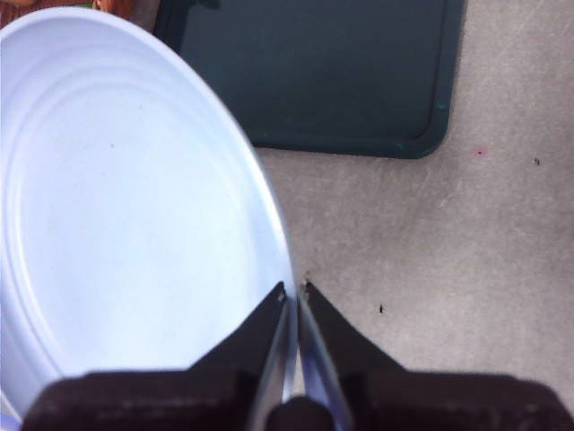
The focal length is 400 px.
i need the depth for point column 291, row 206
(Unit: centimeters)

32.4 cm

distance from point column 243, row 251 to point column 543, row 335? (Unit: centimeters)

22.2 cm

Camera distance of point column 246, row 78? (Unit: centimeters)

35.0 cm

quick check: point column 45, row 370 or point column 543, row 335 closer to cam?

point column 45, row 370

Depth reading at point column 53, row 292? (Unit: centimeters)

19.7 cm

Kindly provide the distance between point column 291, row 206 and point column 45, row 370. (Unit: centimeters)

19.2 cm

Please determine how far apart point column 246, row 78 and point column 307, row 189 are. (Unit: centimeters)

11.4 cm

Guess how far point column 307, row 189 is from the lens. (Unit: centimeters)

32.3 cm

